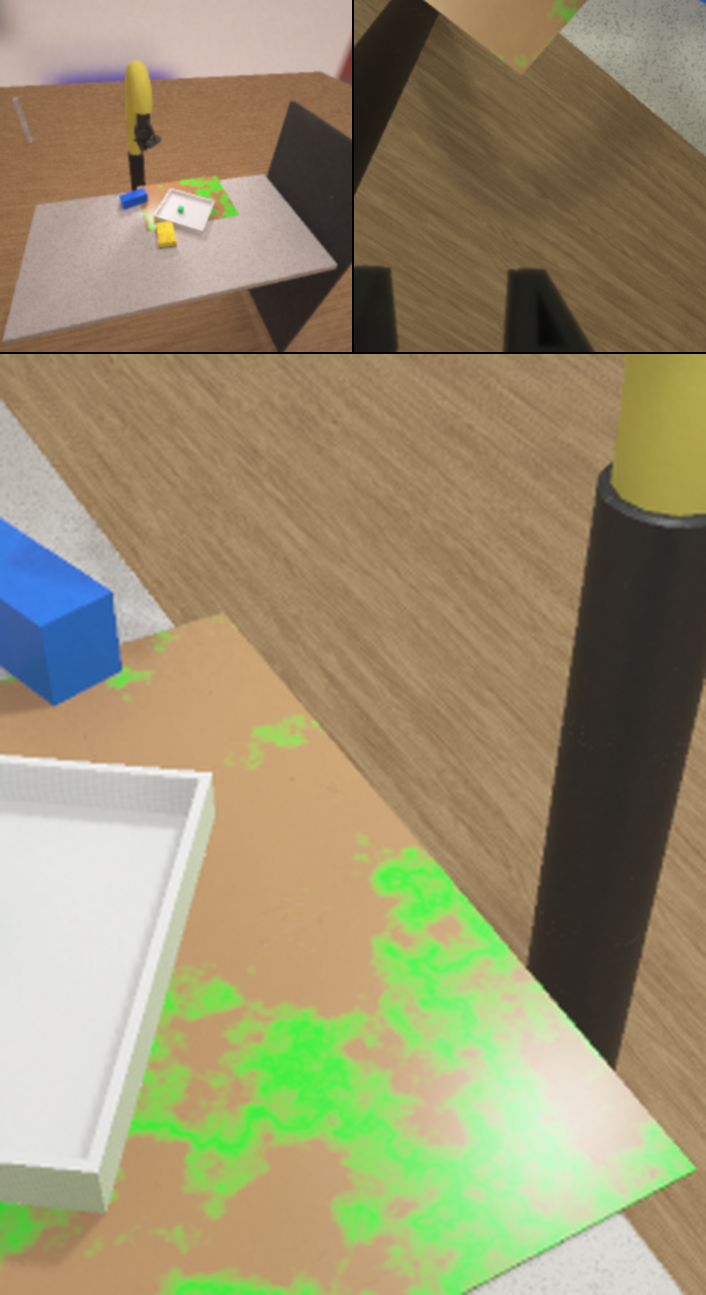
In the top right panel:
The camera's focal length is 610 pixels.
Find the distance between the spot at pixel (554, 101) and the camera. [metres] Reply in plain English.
Its depth is about 1.29 m.
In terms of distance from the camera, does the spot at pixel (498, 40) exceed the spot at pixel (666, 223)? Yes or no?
No.
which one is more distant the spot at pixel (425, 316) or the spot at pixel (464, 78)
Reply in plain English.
The spot at pixel (425, 316) is deeper.
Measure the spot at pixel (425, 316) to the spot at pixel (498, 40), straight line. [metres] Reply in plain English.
1.38 m or so.
